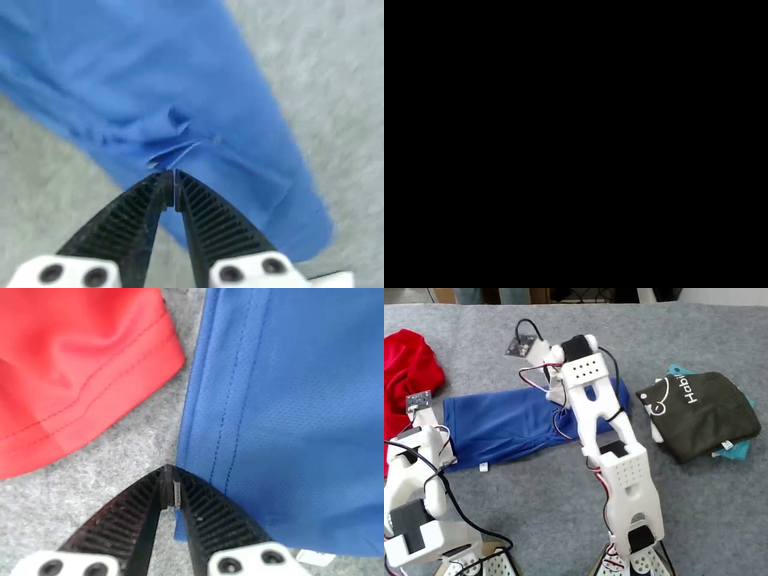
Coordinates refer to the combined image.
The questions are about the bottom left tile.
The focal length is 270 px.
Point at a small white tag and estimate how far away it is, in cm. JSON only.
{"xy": [314, 558], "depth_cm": 13.7}
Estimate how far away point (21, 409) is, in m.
0.111
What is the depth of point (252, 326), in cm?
10.5
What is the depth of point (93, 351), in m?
0.103
